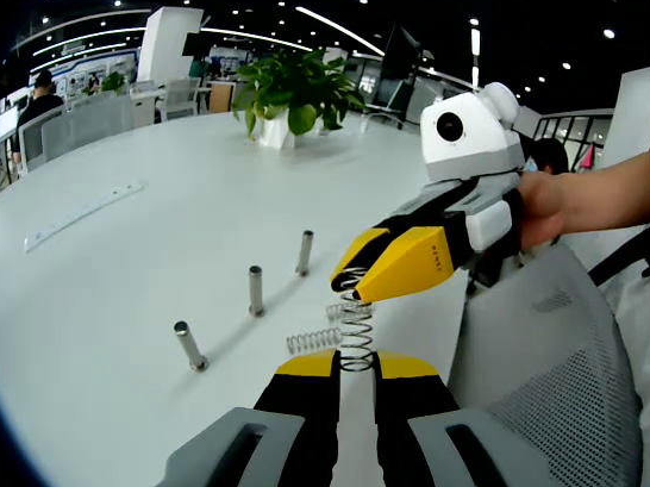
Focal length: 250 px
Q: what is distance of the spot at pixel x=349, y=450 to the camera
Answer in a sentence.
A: It's 146 mm away.
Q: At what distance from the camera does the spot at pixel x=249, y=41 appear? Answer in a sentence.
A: Its depth is about 4565 mm.
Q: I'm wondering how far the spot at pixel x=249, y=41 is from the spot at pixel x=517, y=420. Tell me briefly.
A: ~7152 mm
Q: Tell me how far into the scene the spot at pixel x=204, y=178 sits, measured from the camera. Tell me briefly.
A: Roughly 458 mm.
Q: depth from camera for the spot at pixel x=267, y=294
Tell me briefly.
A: 265 mm, roughly.
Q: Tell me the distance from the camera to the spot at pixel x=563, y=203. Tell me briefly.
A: 135 mm or so.
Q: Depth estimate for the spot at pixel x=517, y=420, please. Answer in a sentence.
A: The spot at pixel x=517, y=420 sits about 125 mm away.
